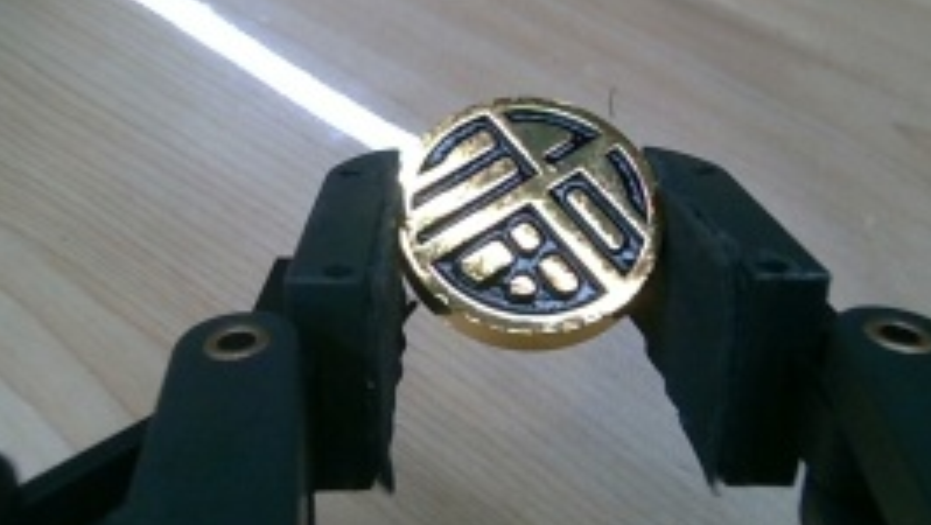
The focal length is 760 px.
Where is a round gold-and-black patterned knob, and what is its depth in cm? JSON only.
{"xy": [526, 218], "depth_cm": 9.2}
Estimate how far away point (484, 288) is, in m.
0.087
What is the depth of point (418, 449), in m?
0.159
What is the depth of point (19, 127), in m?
0.206
